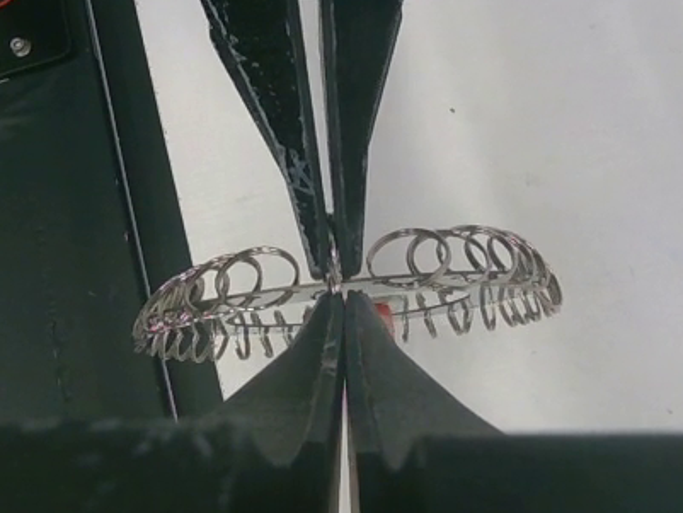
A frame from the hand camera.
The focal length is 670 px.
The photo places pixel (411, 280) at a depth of 0.181 metres.
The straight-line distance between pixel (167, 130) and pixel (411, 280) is 0.322 metres.
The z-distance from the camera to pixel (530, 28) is 0.450 metres.
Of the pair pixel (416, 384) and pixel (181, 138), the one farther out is pixel (181, 138).
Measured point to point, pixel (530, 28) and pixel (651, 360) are 0.233 metres apart.
